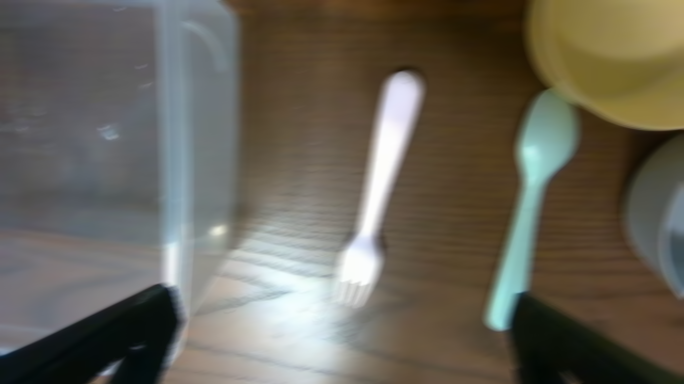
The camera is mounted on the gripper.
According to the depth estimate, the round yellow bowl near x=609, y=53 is 20 cm from the camera.
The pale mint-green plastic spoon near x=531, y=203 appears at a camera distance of 22 cm.
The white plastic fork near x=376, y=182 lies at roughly 22 cm from the camera.
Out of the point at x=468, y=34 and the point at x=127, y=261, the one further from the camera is the point at x=127, y=261.
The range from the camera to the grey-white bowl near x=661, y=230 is 17 cm.
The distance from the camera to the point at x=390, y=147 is 21 cm.
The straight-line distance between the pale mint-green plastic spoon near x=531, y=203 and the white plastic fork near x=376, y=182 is 10 cm.
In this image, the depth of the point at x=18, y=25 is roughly 21 cm.
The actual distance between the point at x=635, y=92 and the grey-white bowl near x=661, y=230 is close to 8 cm.
